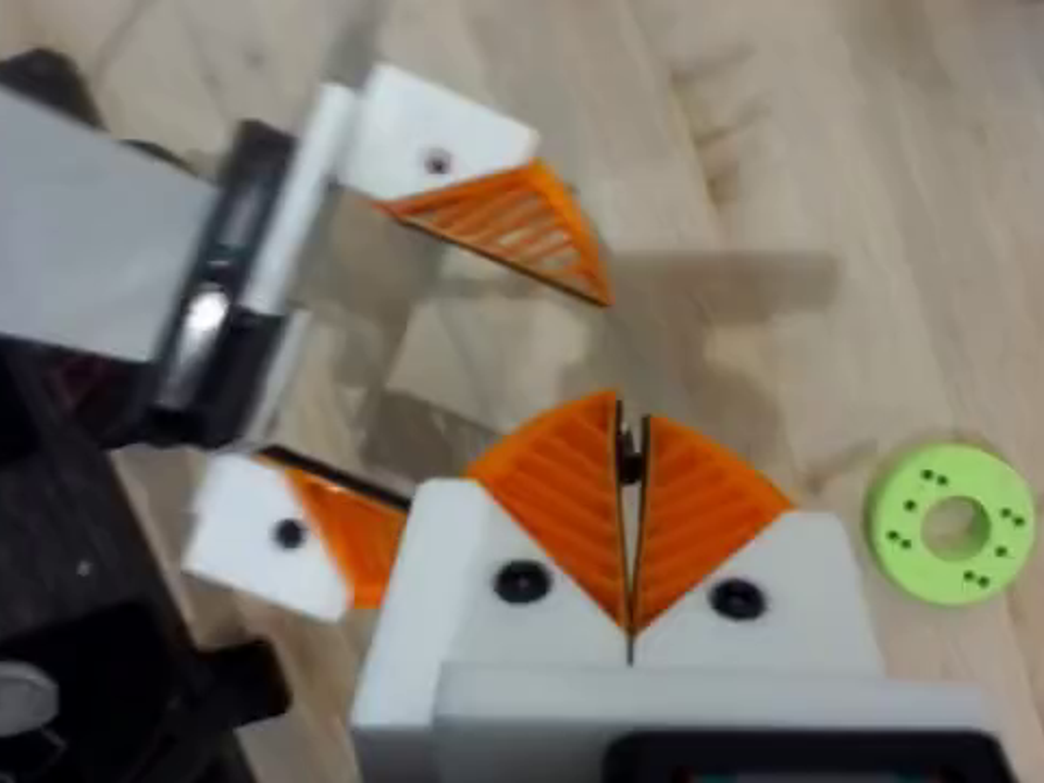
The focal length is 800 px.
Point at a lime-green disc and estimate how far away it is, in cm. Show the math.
Location: (949, 470)
Edge pixels: (868, 524), (1036, 524)
Apparent size = 1036 - 868 = 168 px
Actual size: about 9.1 cm
Depth = focal length * actual size / apparent size = 800 * 9.1 / 168 = 43.3 cm
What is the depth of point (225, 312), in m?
0.236
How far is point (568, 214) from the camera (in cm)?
26.0
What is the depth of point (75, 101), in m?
0.404
